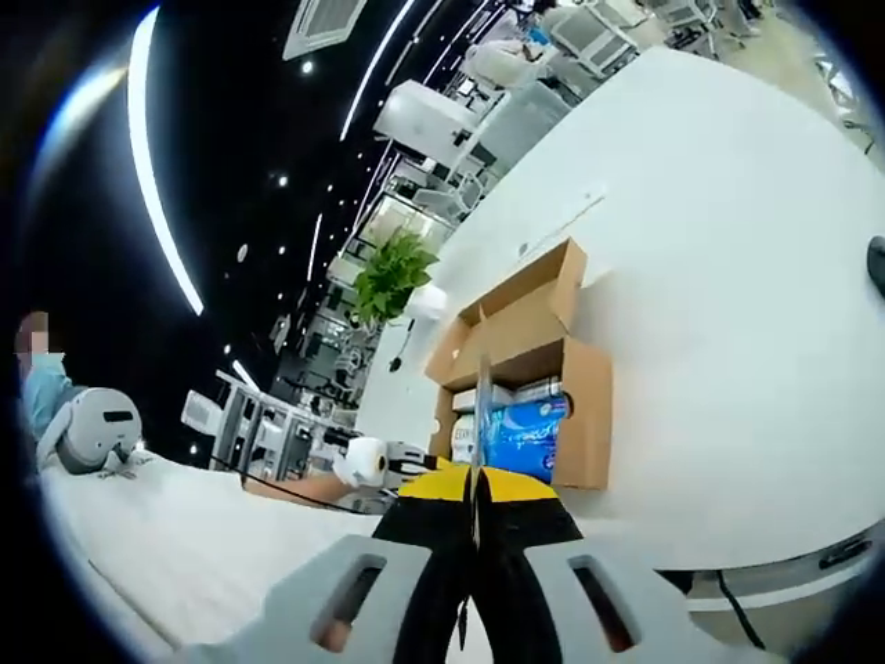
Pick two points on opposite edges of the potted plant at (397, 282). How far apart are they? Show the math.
True span: about 26.5 cm
Edge pixels: (391, 236), (401, 313)
Span in the image = sqrt((401 - 391)^2 + (313 - 236)^2) = 78 px
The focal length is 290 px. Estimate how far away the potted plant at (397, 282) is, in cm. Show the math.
Depth = focal length * true span / span in the image = 290 * 26.5 / 78 = 98.5 cm
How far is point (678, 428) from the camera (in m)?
0.218
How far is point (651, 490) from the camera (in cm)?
21.3
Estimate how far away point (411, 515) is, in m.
0.076
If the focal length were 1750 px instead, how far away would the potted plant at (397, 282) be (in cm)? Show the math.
Depth = focal length * true span / span in the image = 1750 * 26.5 / 78 = 594.6 cm
